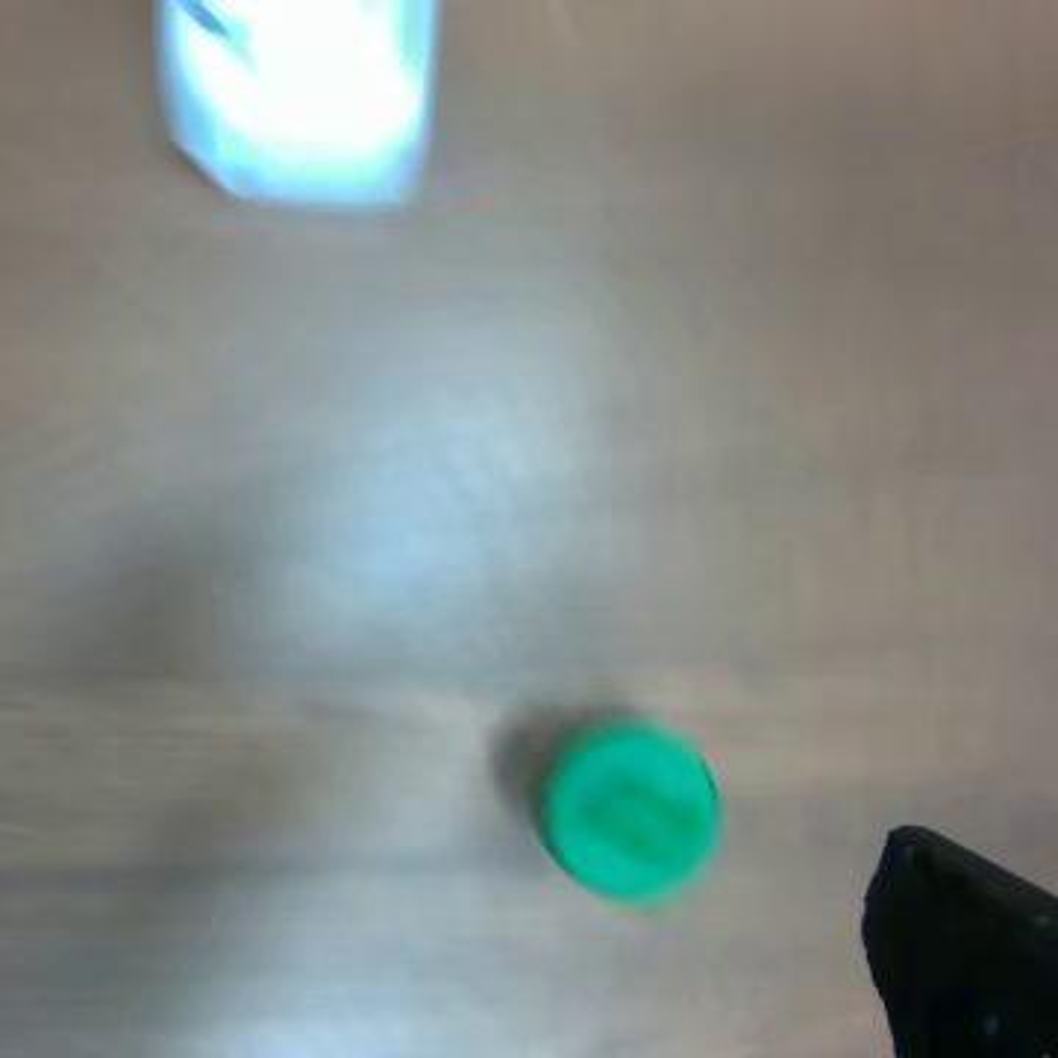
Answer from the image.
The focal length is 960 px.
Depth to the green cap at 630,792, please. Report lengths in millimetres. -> Approximately 356 millimetres
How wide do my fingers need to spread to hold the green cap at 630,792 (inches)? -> Approximately 2.7 inches
